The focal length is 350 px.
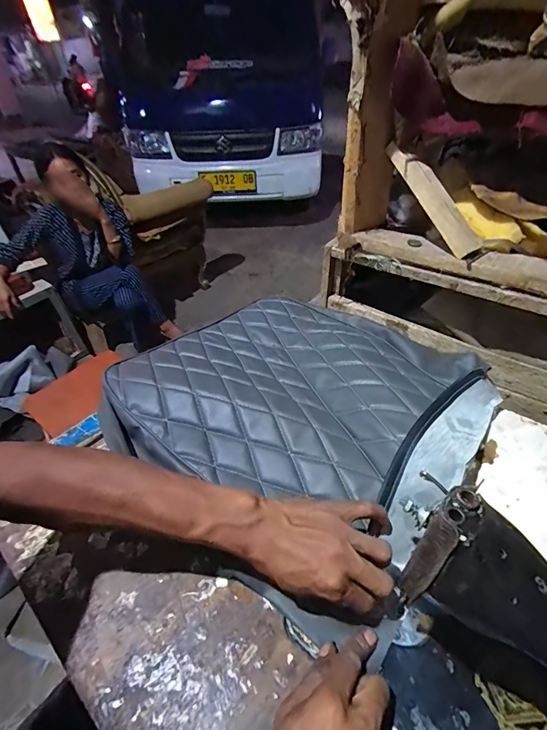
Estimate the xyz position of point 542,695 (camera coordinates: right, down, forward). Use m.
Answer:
(0.226, 0.278, 0.291)

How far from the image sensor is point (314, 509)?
1.104ft

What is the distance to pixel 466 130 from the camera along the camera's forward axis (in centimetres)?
50.6

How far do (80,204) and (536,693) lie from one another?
1581 millimetres

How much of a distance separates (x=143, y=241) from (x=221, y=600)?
1811mm

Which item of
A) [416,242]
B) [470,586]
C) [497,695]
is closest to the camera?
[470,586]

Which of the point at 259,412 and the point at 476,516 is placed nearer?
the point at 476,516

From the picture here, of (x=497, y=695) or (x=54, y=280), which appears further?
(x=54, y=280)

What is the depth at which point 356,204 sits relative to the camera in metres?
0.601

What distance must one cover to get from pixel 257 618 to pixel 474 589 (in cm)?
22.3

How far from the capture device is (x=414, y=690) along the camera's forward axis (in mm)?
301

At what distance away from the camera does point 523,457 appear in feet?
1.532

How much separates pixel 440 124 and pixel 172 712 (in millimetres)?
763

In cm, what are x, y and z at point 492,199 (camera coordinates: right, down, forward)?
(35.2, -26.5, 55.4)

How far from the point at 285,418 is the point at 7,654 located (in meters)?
1.022

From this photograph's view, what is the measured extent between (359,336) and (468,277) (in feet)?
0.652

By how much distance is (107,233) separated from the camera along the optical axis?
1.425 m

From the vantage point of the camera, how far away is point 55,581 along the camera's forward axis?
0.371 metres

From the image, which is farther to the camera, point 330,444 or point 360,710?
point 330,444

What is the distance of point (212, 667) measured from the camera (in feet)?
1.041

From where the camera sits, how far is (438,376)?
57.7cm

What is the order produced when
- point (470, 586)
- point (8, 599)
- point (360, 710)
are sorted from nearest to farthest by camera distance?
point (470, 586), point (360, 710), point (8, 599)

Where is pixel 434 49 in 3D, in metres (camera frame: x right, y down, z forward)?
(0.228, -0.446, 0.489)
